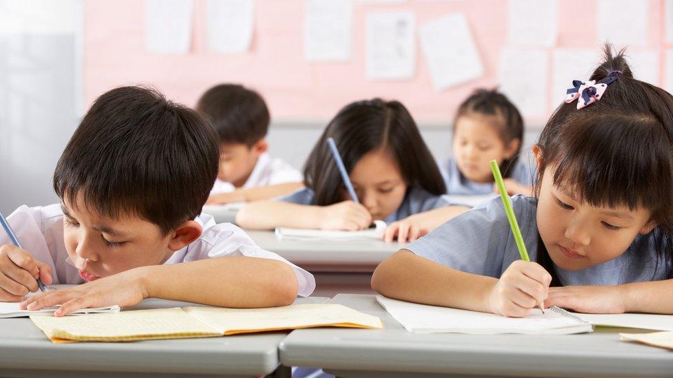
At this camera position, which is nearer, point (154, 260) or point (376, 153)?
point (154, 260)

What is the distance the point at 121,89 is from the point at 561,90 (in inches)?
126

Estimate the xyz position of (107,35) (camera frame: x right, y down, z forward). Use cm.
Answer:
(-119, -80, 416)

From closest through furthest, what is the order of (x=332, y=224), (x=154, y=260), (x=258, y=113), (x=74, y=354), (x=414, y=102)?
(x=74, y=354) → (x=154, y=260) → (x=332, y=224) → (x=258, y=113) → (x=414, y=102)

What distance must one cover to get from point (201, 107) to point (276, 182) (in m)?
0.41

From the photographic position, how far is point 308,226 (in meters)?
2.12

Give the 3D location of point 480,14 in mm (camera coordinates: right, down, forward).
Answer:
(731, -886, 4055)

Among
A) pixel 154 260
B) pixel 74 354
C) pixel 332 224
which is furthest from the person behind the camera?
pixel 332 224

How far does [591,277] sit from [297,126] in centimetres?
294

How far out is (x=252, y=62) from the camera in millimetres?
4133

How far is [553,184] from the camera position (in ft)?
3.81

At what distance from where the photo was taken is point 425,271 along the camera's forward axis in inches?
44.6

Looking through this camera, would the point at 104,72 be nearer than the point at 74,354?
No

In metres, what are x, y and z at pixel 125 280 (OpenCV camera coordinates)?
(-0.27, 0.12, 1.02)

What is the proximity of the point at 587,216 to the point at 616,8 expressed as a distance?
3.23 metres

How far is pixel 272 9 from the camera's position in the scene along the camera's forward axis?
13.5ft

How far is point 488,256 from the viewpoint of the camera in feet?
4.25

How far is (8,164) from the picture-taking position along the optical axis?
4227mm

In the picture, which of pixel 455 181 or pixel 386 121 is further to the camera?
pixel 455 181

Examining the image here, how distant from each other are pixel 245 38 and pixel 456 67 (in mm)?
1093

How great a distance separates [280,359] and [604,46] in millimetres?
859

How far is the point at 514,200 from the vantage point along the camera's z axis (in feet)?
4.35

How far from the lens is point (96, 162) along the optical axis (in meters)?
1.12
